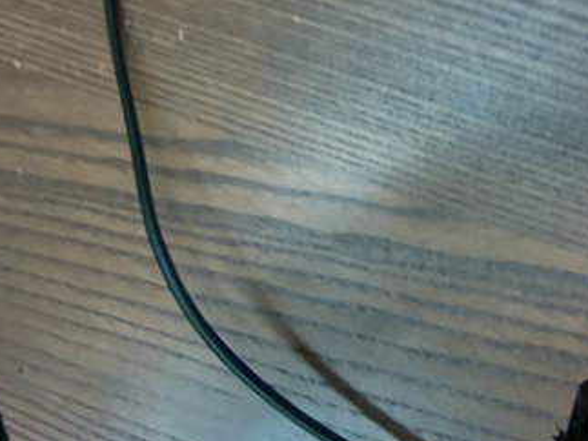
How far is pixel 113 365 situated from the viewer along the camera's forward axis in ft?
0.75

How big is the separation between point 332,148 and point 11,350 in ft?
0.50

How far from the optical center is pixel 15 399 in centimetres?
23.8

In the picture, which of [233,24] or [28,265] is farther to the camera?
[28,265]

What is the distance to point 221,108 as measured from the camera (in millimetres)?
210

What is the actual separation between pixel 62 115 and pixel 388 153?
0.408 feet

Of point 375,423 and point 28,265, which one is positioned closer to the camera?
point 375,423

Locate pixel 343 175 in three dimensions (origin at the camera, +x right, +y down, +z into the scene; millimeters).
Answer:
(17, -16, 203)

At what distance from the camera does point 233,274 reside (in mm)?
214

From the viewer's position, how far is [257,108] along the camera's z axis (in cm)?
20.8

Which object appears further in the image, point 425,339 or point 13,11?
point 13,11

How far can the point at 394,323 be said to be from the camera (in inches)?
8.03

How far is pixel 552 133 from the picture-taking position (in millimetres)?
188

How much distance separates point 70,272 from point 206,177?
6.7cm

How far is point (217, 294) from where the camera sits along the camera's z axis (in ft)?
0.71

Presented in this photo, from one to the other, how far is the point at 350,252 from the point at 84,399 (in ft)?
0.39

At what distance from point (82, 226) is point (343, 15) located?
0.12 m

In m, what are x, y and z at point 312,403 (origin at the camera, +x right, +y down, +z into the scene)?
(0.006, 0.064, 0.212)

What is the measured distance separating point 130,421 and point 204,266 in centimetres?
6.8

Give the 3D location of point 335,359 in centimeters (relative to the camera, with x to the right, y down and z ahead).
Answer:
(1.5, 4.8, 20.9)

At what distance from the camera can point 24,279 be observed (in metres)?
0.23
